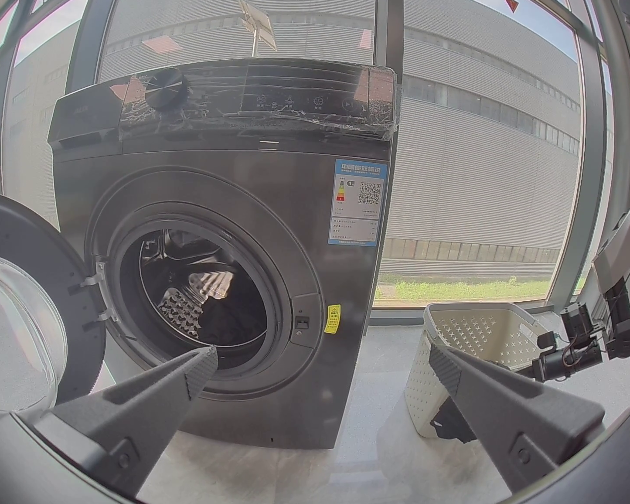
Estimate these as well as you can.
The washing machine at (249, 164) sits 10.3 inches from the camera.
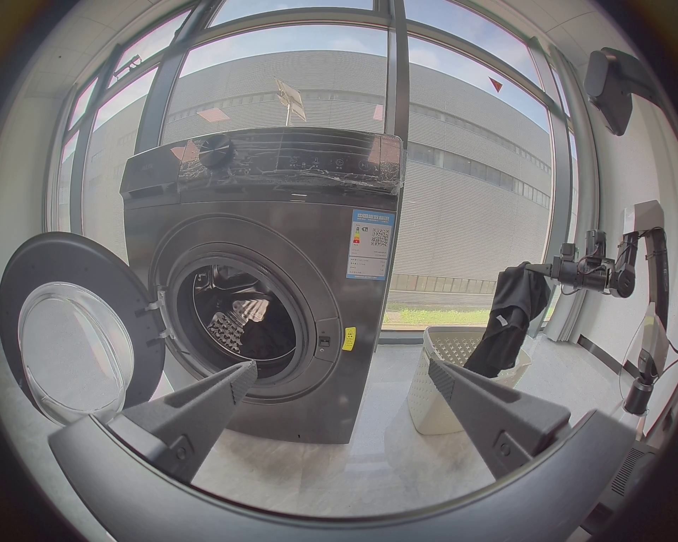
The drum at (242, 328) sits 19.5 inches from the camera.
